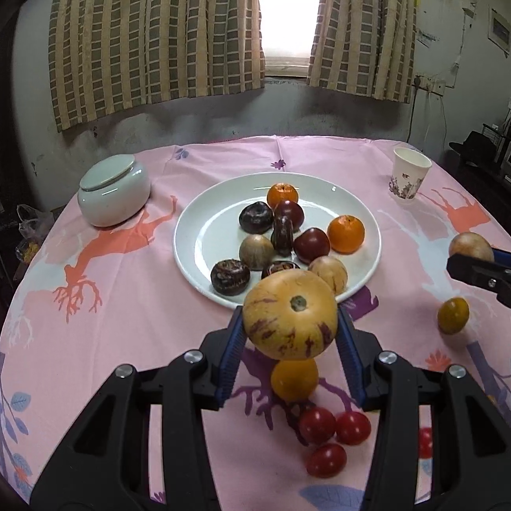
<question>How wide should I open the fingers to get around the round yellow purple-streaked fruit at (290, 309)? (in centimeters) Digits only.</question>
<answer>4.2</answer>
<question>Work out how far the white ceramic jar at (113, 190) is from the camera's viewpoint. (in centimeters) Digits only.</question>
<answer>28.7</answer>
